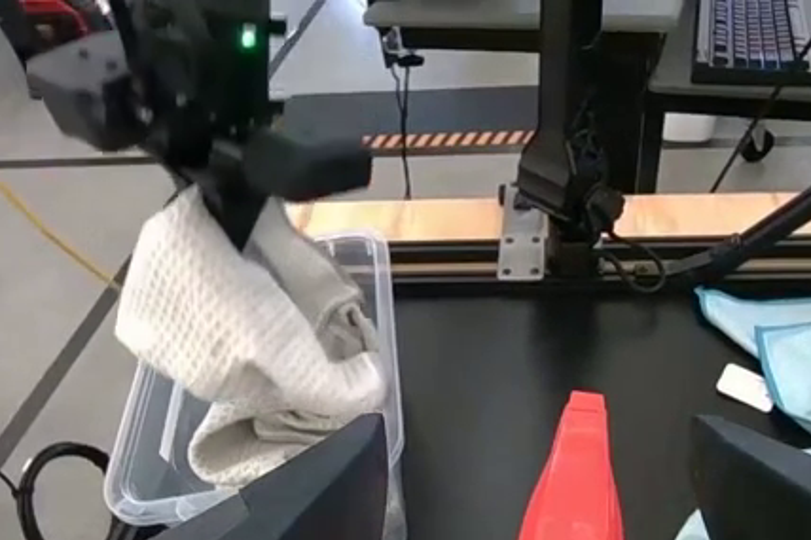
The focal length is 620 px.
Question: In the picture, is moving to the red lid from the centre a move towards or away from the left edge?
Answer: away from

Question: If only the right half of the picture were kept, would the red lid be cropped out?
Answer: no

